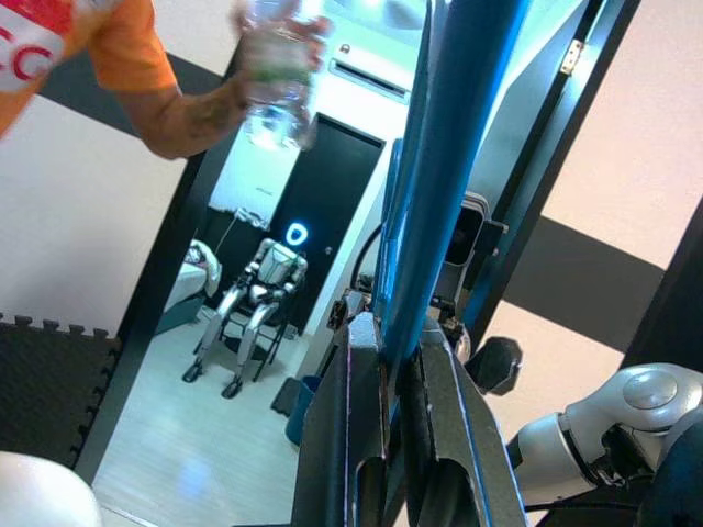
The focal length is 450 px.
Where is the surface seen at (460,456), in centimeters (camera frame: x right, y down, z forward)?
(1.5, 2.8, 6.5)

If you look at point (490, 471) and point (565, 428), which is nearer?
point (490, 471)

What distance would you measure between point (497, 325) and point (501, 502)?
3.132 feet

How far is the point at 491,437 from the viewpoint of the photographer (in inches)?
2.72

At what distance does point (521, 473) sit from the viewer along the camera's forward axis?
0.378 m

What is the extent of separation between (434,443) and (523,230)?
3.182ft

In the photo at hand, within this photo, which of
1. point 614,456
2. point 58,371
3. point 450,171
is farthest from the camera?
point 58,371

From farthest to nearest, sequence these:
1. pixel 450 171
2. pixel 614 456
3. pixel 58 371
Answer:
pixel 58 371 → pixel 614 456 → pixel 450 171

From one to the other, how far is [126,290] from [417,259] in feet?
3.406

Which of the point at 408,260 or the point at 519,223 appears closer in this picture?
the point at 408,260

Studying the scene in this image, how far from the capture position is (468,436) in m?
0.068

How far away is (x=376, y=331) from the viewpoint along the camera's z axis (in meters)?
0.087

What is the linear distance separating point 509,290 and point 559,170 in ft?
0.914

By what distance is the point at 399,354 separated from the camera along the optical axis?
80 mm

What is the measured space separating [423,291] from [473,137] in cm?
2.6

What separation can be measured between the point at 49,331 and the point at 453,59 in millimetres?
966

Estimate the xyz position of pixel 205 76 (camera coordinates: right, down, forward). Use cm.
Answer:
(-31.7, -39.4, 95.1)

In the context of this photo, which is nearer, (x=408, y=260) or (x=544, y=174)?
(x=408, y=260)

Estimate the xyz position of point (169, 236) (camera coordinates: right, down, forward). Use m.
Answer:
(-0.403, -0.054, 0.973)

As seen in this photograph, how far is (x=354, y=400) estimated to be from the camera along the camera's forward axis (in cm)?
7.2

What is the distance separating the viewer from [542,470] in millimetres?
365

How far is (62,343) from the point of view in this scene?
2.734 feet

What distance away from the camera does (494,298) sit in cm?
96.6
